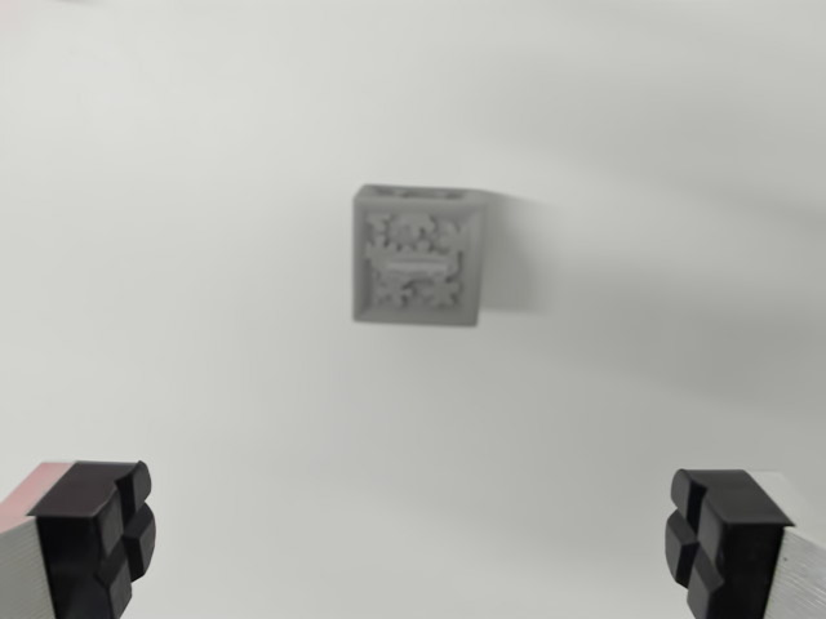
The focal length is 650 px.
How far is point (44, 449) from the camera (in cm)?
35.3
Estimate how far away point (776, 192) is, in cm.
31.3
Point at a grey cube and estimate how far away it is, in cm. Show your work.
Position in the image: (417, 245)
Opposite edges: (354, 252), (482, 258)
Apparent span = sqrt((482 - 354)^2 + (258 - 252)^2) = 128 px
Actual span: about 5.3 cm
Distance = focal length * actual span / apparent span = 650 * 5.3 / 128 = 26.9 cm
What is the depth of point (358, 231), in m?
0.270
